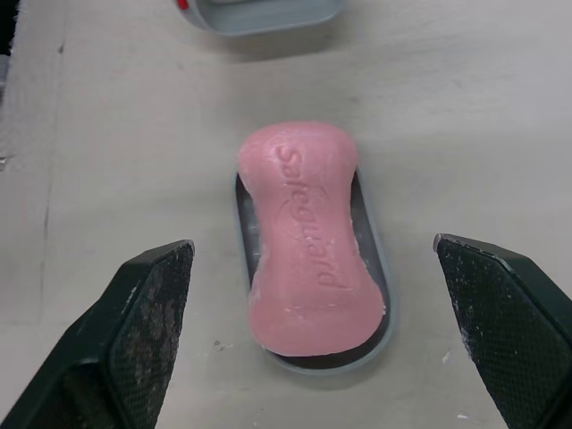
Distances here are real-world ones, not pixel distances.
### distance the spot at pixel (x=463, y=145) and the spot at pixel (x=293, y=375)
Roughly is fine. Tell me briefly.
13 cm

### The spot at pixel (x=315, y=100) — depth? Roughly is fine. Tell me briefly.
Roughly 18 cm.

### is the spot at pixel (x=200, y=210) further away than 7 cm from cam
yes

